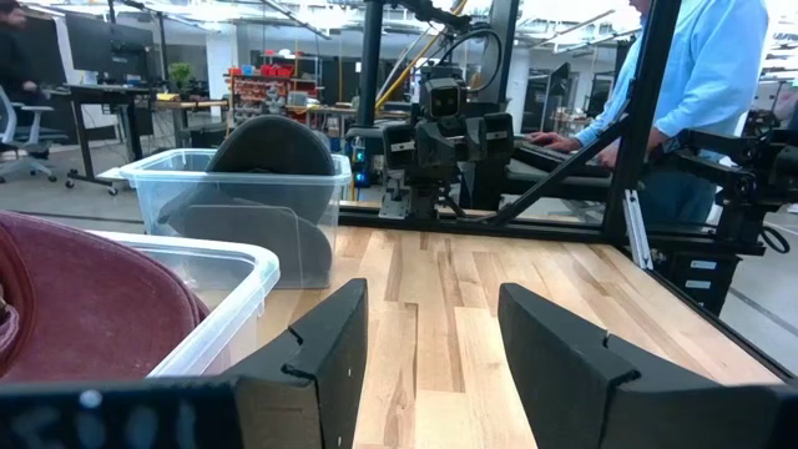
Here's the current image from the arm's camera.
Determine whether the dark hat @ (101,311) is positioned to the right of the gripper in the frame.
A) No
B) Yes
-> A
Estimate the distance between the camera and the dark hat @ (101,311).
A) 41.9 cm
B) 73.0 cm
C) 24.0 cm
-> C
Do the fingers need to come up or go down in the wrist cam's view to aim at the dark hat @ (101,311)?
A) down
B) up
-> A
